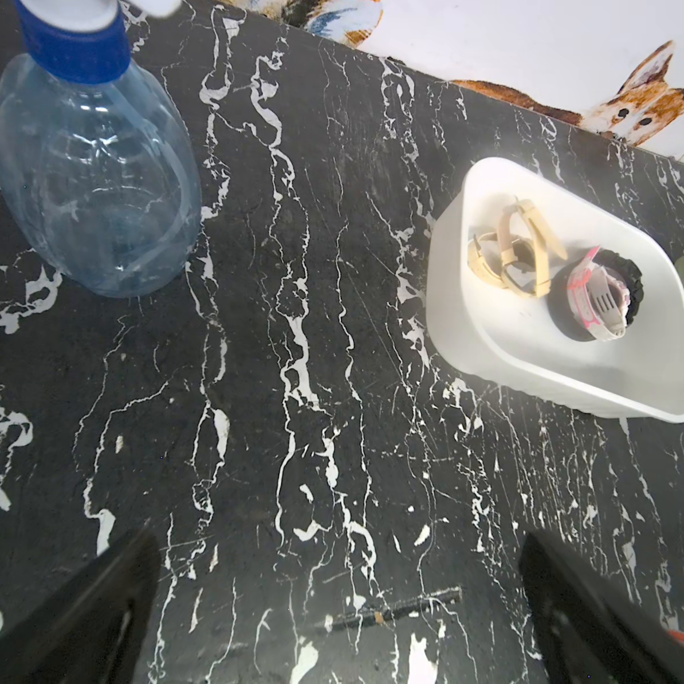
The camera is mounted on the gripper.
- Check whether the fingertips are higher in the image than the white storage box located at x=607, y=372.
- no
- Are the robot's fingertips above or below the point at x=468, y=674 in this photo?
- above
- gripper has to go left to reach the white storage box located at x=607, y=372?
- no
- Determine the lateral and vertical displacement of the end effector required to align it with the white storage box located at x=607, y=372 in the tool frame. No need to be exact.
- right by 10 in / down by 4 in
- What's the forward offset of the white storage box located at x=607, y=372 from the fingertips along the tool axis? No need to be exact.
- about 10 in
